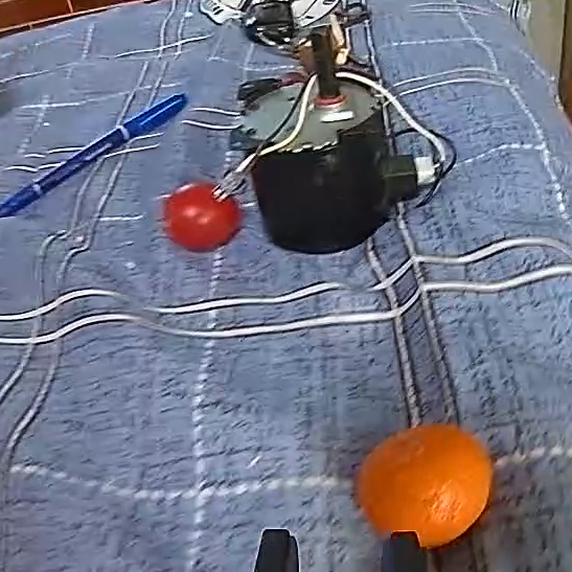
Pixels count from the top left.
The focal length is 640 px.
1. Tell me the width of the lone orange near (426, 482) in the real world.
~0.037 metres
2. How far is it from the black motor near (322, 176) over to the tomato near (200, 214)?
~0.058 metres
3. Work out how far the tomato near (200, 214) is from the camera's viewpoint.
~0.260 metres
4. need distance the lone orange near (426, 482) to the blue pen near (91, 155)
~0.290 metres
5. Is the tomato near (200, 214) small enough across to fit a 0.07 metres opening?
yes
